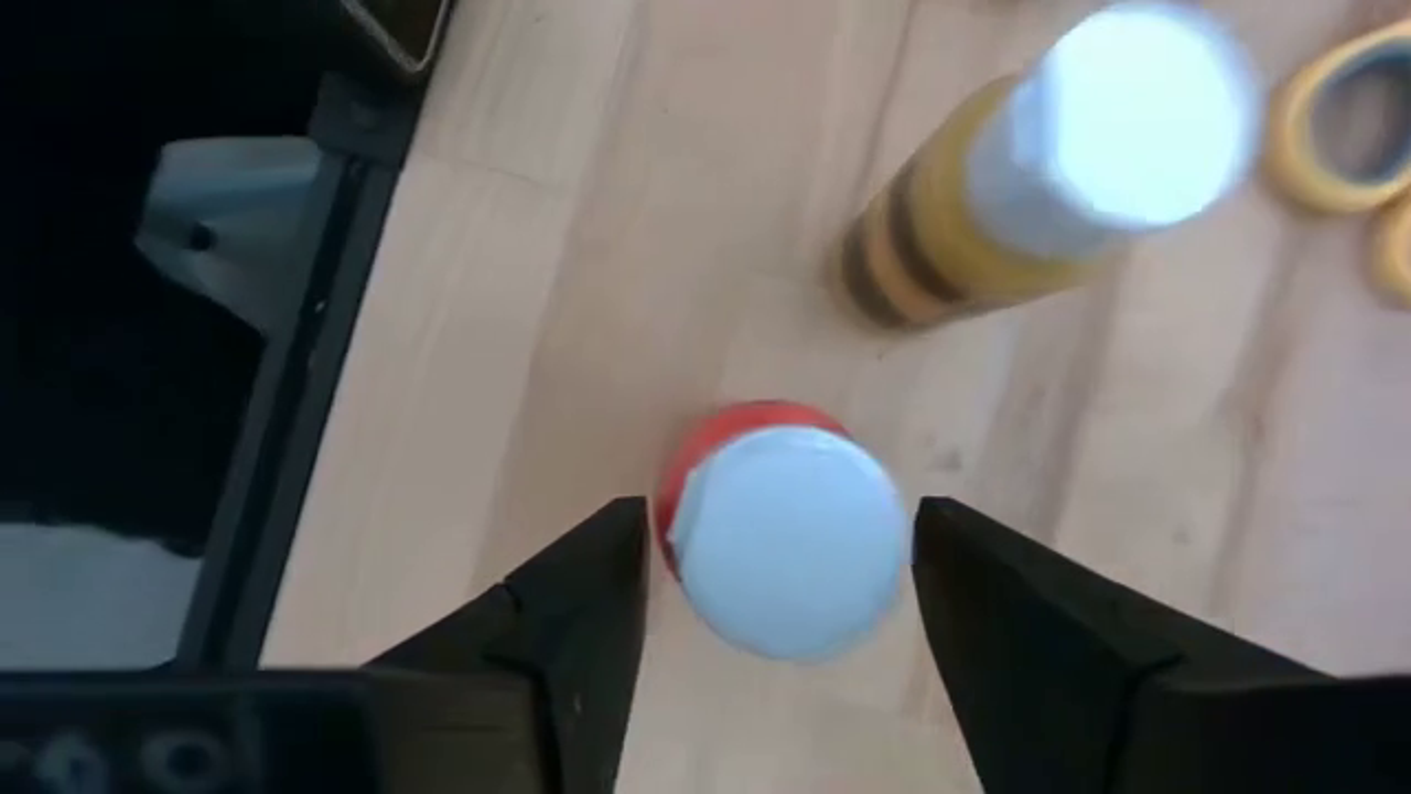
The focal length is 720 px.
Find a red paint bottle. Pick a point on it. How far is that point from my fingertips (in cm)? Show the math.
Where the fingertips would meet: pixel (782, 523), depth ≈ 10.9 cm
Red paint bottle: pixel (783, 541), depth ≈ 7.6 cm
Ahead = object depth - fingertip depth = 7.6 - 10.9 = -3.3 cm
Right of the fingertips ≈ -0.3 cm
Down from the fingertips ≈ -0.4 cm
Distance = √(ahead² + right² + down²) = √((-3.3)² + (-0.3)² + (-0.4)²) = 3.3 cm
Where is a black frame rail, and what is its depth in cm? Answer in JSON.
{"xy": [287, 420], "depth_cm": 16.2}
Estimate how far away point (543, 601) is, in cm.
7.1
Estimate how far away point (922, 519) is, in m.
0.101
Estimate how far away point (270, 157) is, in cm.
16.3
